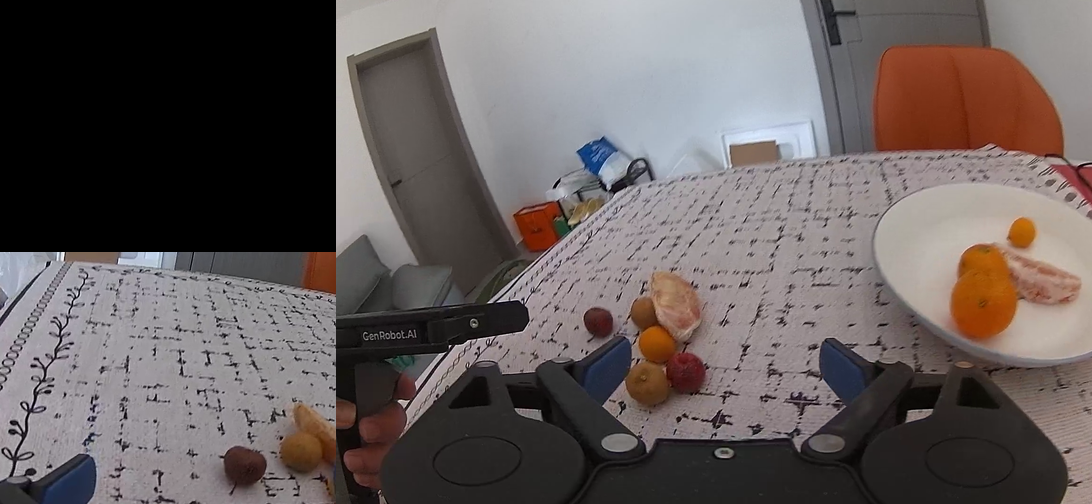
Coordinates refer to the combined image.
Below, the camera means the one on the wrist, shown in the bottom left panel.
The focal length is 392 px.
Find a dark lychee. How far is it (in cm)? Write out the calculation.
Pixel: (244, 466)
Edge pixels: (223, 466), (267, 466)
Size in the image = 267 - 223 = 44 px
Actual size ≈ 2.6 cm
Distance = focal length * actual size / size in the image = 392 * 2.6 / 44 = 23.2 cm
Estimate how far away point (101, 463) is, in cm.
21.6
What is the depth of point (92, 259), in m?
1.587
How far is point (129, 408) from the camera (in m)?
0.258
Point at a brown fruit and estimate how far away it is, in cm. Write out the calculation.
Pixel: (302, 451)
Edge pixels: (279, 452), (322, 452)
Size in the image = 322 - 279 = 43 px
Actual size ≈ 2.8 cm
Distance = focal length * actual size / size in the image = 392 * 2.8 / 43 = 25.5 cm
